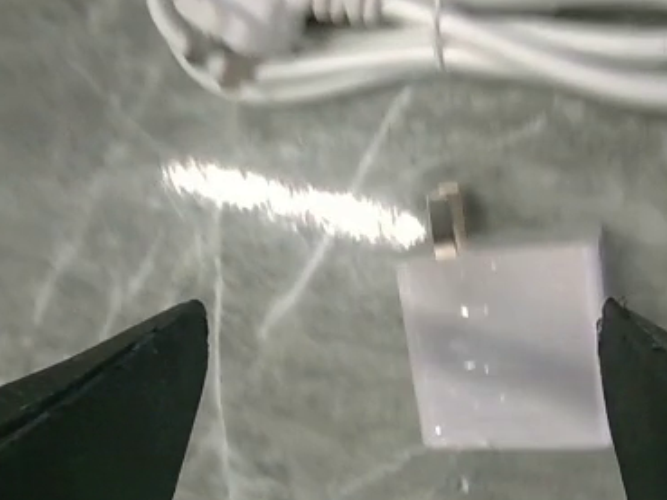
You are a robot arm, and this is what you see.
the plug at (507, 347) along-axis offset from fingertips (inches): 0.9
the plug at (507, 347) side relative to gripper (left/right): right
